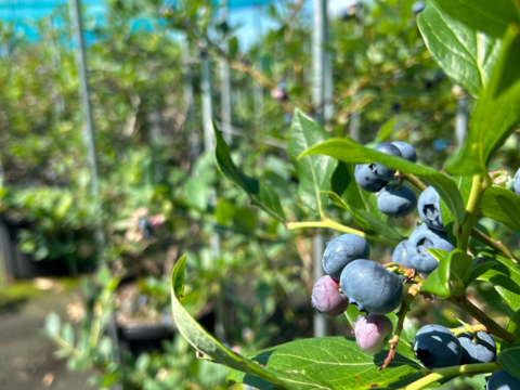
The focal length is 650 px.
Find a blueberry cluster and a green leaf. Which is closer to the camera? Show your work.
Blueberry cluster: pixel (359, 290), depth ≈ 16.1 cm
Green leaf: pixel (395, 164), depth ≈ 13.9 cm
Compare the depths: 13.9 < 16.1
Closer to the camera: green leaf
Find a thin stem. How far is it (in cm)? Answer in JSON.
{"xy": [340, 229], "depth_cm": 21.0}
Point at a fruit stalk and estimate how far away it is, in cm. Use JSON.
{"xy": [400, 326], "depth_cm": 15.6}
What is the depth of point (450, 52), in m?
0.164
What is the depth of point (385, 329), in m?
0.167
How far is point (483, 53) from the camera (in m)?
0.158
